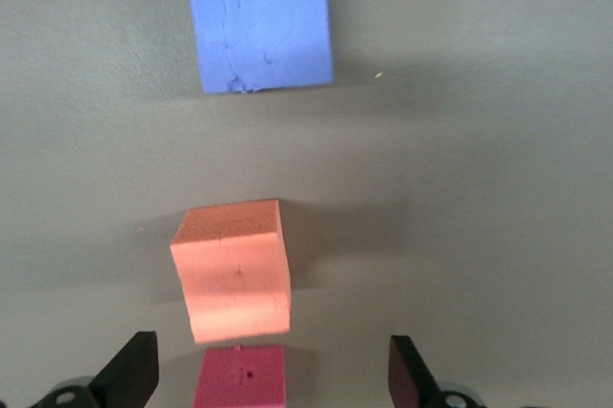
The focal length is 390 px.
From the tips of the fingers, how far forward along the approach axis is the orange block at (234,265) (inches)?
Approximately 2.1 inches
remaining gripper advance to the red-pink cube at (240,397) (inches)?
Approximately 3.4 inches
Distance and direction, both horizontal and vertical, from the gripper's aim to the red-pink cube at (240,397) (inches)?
1.1 inches to the left, 2.7 inches down
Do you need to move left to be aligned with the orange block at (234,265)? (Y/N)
Y
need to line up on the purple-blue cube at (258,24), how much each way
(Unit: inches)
0.3 inches to the left, 5.6 inches up
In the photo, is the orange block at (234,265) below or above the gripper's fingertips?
Above
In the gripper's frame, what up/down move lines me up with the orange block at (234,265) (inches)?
1.0 inches up
